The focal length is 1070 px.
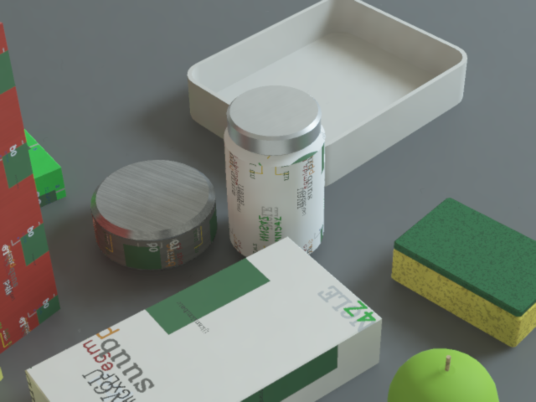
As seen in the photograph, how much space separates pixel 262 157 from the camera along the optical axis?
66.6 centimetres

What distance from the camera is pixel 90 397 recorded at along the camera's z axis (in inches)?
23.16

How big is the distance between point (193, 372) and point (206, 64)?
1.075 ft

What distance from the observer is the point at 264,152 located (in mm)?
662

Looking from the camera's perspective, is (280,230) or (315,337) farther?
(280,230)

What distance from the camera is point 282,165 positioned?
66.5cm

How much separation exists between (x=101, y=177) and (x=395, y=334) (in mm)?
261

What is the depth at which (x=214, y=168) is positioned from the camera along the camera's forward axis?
0.81m

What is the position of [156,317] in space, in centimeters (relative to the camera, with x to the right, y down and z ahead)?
(-6.6, 6.9, 63.4)

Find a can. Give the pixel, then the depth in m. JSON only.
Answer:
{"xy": [154, 214], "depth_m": 0.714}

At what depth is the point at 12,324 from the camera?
664mm

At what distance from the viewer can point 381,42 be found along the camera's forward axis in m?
0.92

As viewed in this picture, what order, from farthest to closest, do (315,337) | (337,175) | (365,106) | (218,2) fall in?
(218,2)
(365,106)
(337,175)
(315,337)

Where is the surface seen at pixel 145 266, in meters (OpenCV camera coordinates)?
(-0.082, 0.044, 0.716)

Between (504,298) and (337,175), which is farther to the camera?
(337,175)

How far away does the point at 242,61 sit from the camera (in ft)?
2.90

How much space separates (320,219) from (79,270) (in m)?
0.17

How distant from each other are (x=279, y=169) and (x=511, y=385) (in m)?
0.19

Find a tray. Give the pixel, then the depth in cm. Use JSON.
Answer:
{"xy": [341, 75], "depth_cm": 89.7}
